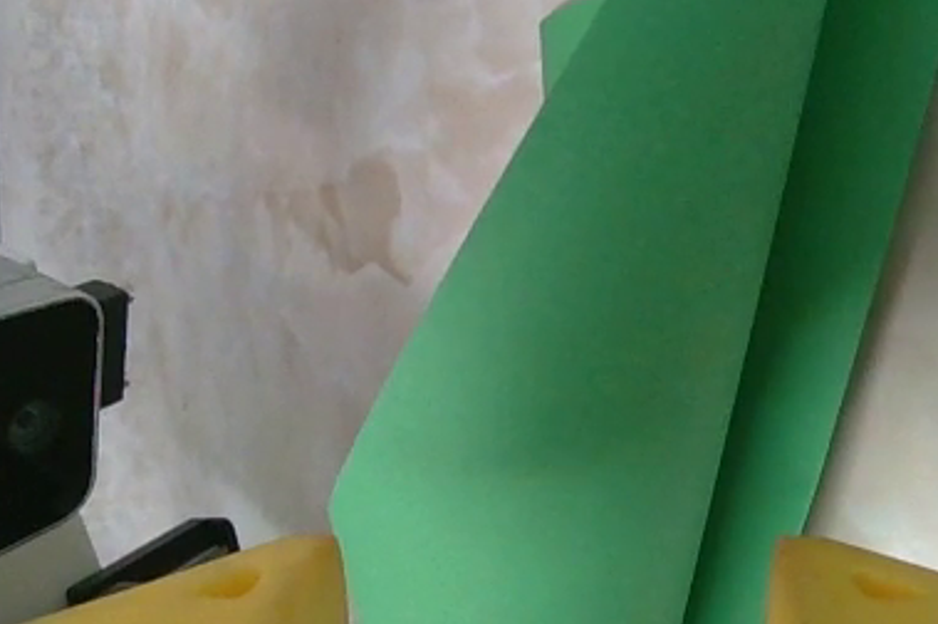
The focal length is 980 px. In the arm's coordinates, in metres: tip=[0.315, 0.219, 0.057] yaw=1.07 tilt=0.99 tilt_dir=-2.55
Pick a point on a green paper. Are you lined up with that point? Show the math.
Green paper: at (577, 288)
Spot straight below the gripper: (696, 541)
Gap right in the image ~ 0.001 m
Gap up in the image ~ 0.029 m
Image right, in the arm's axes = (cos(yaw), sin(yaw)) = (cos(1.07), sin(1.07)) = (0.480, 0.877)
Image up, in the arm's axes = (-sin(yaw), cos(yaw)) = (-0.877, 0.480)
Move = gap right * image right + gap up * image up = 0.001 * (0.480, 0.877) + 0.029 * (-0.877, 0.480) = (-0.025, 0.015) m
New position = tip + move = (0.315, 0.219) + (-0.025, 0.015) = (0.290, 0.234) m
Distance to move = sqrt((-0.025)**2 + 0.015**2) = 0.029 m
Lined up (within 0.02 m)? 0.029 >= 0.02, so no
